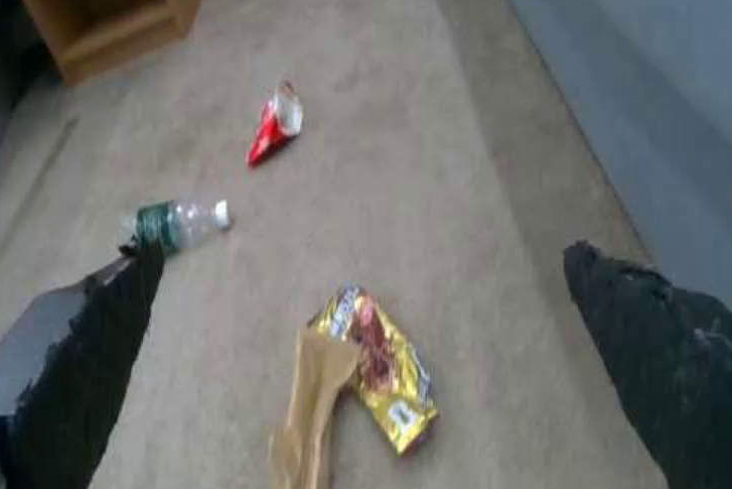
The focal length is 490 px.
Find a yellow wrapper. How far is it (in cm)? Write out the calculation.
Pixel: (389, 371)
Edges: (334, 296), (426, 431)
Apparent span = √((426 - 334)² + (431 - 296)²) = 163 px
Physical span ≈ 18.5 cm
Distance from the camera = focal length × physical span / apparent span = 490 × 18.5 / 163 = 55.6 cm
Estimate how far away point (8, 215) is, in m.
1.098
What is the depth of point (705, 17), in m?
0.341
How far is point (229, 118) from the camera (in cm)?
103.4
